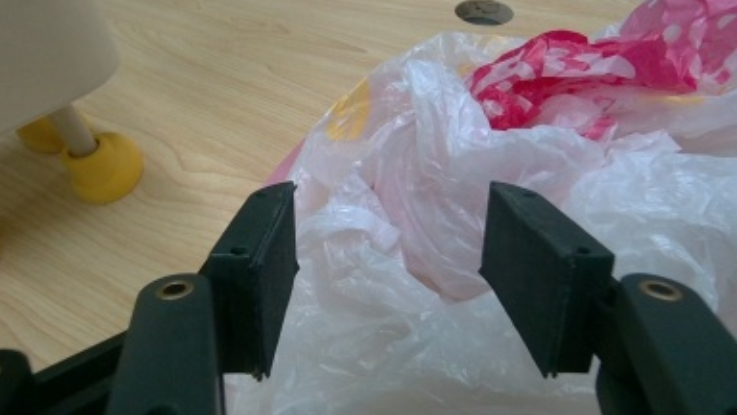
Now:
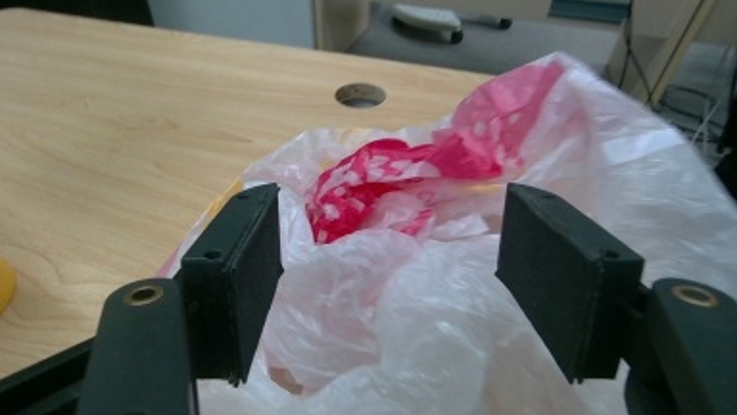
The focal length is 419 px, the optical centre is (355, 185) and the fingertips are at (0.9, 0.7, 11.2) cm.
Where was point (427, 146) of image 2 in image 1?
[614, 43]
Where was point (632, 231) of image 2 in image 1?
out of view
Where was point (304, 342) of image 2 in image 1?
[462, 243]
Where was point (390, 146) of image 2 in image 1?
[571, 39]
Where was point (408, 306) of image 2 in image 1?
[612, 211]
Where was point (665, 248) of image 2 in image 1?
out of view
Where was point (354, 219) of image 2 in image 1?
[517, 119]
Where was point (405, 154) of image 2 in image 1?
[591, 48]
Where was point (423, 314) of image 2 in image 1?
[632, 221]
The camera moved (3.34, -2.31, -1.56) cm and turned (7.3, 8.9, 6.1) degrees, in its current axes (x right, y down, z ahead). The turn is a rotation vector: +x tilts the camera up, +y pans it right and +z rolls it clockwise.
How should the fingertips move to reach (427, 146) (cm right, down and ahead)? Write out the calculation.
In image 1: (614, 43)
Lens distortion: small
With the camera's turn undone = (614, 43) rotated by (-7.3, -8.9, -6.1) degrees = (513, 88)
Parallax in x = 513 - 427 = 86 px
Pixels from centre = 513 - 355 = 158 px
Depth = (focal length * move right - pixels from centre * move ahead) / parallax = (419 * 3.34 - 158 * (-1.56)) / 86 = (1399.46 - (-246.48)) / 86 = 1645.94 / 86 = 19.1 cm
Right of the camera = (x - centre x) * depth / focal length = (427 - 355) * 19.1 / 419 = 3.3 cm
Down from the camera = (y - centre y) * depth / focal length = (146 - 185) * 19.1 / 419 = -1.8 cm
From the fingertips = (right, down, depth) - fingertips = (3.3, -1.8, 19.1) - (0.9, 0.7, 11.2) = (2.4, -2.5, 7.9) cm
Between the fingers? no
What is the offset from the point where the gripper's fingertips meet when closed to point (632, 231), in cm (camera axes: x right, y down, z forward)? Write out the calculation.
In image 1: out of view, so can't triangulate
Depth: about 15.3 cm
Right of the camera = (x - centre x) * depth / focal length = (632 - 355) * 15.3 / 419 = 10.1 cm
Down from the camera = (y - centre y) * depth / focal length = (231 - 185) * 15.3 / 419 = 1.7 cm
From the fingertips = (right, down, depth) - fingertips = (10.1, 1.7, 15.3) - (0.9, 0.7, 11.2) = (9.2, 1.0, 4.1) cm
Between the fingers? no
